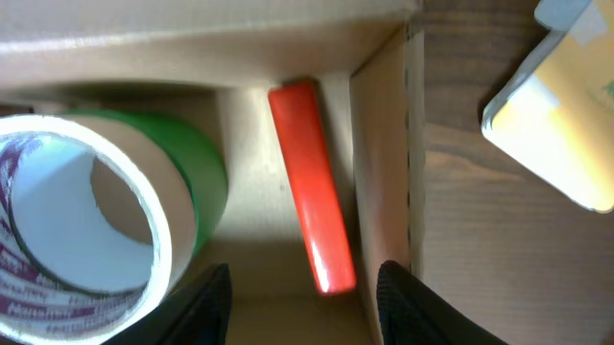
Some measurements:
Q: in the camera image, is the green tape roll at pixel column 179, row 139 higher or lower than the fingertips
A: higher
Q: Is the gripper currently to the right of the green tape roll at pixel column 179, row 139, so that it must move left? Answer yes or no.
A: yes
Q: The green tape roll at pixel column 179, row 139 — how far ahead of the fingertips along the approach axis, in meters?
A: approximately 0.067 m
